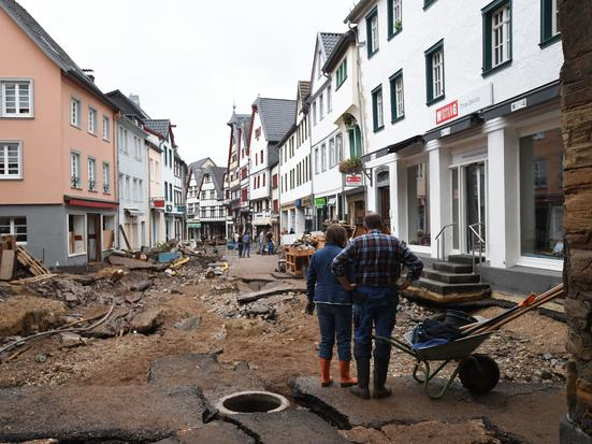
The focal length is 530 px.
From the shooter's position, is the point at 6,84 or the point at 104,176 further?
the point at 104,176

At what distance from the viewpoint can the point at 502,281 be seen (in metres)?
10.6

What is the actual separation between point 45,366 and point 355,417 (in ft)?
19.0

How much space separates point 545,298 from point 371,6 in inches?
627

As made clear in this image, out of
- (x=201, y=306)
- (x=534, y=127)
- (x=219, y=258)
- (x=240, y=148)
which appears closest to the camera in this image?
(x=534, y=127)

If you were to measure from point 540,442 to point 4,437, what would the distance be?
14.7 ft

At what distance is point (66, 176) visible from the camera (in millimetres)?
22522

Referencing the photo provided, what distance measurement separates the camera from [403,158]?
16486mm

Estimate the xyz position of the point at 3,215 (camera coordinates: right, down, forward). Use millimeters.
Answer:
(-12022, -265, 21680)

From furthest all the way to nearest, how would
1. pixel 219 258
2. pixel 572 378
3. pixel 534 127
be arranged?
pixel 219 258
pixel 534 127
pixel 572 378

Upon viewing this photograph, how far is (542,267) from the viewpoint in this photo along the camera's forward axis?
1018 cm

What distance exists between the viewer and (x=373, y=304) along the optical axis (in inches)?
211

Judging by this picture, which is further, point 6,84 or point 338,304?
point 6,84

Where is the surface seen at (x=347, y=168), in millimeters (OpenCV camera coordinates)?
(1955, -2041, 20373)

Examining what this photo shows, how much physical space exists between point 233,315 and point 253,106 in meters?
43.3

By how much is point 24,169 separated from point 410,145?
15.8 metres

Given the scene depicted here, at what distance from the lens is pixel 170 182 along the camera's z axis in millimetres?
48952

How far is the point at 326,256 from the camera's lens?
5929 mm

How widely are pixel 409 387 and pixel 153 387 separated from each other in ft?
9.28

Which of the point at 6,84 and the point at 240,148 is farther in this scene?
the point at 240,148

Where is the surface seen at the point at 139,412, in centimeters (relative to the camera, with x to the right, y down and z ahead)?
(-150, 182, 509)

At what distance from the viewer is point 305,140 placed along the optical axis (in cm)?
3419

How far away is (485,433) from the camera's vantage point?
4.53 m
